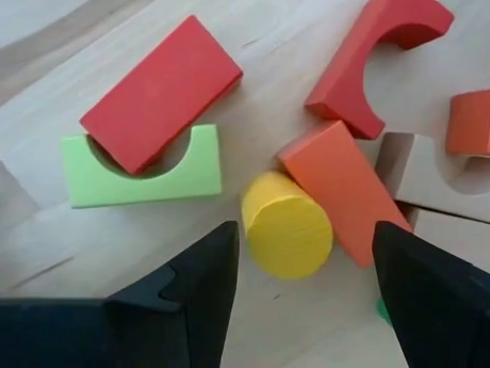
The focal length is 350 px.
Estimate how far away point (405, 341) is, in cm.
8.4
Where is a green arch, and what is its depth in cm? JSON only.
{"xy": [99, 187], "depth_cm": 13.5}
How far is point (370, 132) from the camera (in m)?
0.14
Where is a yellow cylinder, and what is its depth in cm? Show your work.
Location: (289, 230)
Edges: (253, 257), (311, 198)
Span in the image = sqrt((311 - 253)^2 + (257 - 198)^2) = 83 px
Real span: about 2.8 cm
Depth = focal length * real span / span in the image = 350 * 2.8 / 83 = 11.8 cm
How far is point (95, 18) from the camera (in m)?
0.15
